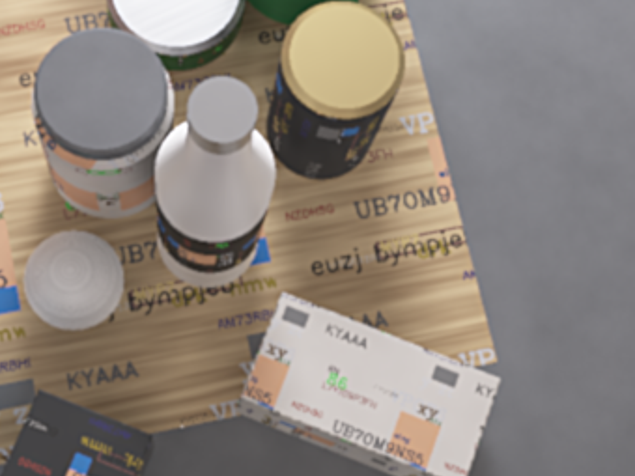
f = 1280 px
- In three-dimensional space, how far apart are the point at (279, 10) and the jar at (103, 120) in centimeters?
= 18.3
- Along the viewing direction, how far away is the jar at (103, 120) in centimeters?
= 64.7
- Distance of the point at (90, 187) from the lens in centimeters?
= 69.5
